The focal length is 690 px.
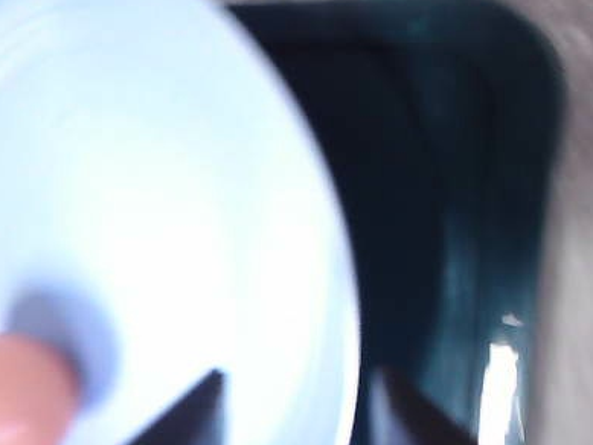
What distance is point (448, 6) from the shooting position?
0.489 feet

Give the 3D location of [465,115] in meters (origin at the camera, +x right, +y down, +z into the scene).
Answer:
(0.038, -0.024, 0.156)

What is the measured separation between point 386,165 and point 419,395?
7.0 cm

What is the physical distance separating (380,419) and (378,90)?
0.277 ft

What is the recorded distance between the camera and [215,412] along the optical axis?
10.5 cm

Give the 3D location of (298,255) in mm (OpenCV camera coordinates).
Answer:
(0, 8, 171)

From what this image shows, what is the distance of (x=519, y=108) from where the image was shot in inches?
5.82

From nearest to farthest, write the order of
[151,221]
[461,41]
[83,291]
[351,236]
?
[461,41]
[351,236]
[151,221]
[83,291]

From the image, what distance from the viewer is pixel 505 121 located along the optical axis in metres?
0.150

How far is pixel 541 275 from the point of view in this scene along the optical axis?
15.8 centimetres

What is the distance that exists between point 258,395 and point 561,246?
91mm

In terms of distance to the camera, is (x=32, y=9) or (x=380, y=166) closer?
(x=380, y=166)

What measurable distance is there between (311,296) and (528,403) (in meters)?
0.057

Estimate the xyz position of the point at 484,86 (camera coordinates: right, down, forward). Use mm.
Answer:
(41, -30, 152)

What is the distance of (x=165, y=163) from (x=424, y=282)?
3.12 inches

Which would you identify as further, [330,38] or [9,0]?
[9,0]

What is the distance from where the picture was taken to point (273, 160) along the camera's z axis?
0.545 feet

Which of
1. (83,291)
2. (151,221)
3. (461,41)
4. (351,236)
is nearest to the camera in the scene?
(461,41)

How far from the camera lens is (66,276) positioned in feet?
0.743

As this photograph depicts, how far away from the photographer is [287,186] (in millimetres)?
166

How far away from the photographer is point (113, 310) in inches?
8.63

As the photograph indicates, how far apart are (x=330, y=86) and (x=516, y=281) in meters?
0.064

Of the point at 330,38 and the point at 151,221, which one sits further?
the point at 151,221
